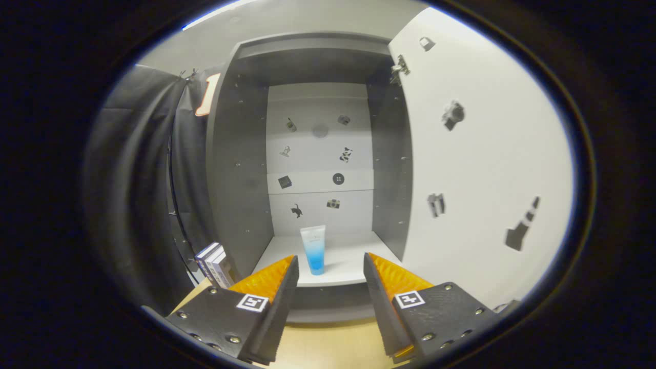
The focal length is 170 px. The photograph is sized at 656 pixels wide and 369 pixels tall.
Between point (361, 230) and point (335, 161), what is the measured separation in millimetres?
288

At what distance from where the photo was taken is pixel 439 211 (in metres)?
0.215

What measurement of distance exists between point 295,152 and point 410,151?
36.1cm

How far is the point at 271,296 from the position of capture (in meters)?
0.075

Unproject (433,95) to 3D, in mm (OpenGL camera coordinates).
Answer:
(156, 169, -182)

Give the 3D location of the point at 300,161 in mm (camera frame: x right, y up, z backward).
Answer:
(-103, 110, -530)

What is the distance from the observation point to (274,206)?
21.26 inches

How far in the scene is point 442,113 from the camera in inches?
7.02

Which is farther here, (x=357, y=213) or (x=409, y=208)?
(x=357, y=213)

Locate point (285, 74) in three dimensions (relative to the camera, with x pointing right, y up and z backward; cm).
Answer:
(-14.9, 42.4, -38.9)

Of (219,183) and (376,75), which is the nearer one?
(219,183)

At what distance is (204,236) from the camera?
66.2 cm

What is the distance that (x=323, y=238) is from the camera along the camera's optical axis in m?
0.320

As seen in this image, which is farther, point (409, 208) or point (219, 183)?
point (409, 208)

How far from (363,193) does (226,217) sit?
0.423m

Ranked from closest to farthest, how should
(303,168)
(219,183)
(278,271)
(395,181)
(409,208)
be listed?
1. (278,271)
2. (219,183)
3. (409,208)
4. (395,181)
5. (303,168)

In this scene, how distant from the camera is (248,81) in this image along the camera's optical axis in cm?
29.9

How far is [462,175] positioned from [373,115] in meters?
0.413

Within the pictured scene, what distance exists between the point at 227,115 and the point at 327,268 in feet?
1.433

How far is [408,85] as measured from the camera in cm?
23.7

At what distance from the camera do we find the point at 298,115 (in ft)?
1.675

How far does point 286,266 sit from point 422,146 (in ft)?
0.923

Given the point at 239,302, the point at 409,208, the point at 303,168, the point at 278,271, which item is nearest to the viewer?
the point at 239,302
